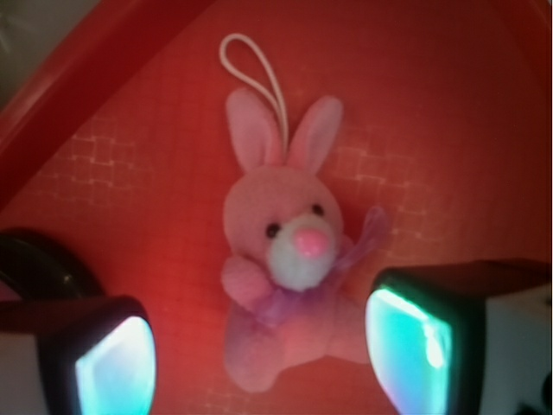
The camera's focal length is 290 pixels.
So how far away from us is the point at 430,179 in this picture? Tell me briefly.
Roughly 9.3 centimeters.
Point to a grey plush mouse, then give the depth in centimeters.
No grey plush mouse in view, so I can't say.
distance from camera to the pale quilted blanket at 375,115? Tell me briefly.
I'd need a view that shows the pale quilted blanket, and this one doesn't.
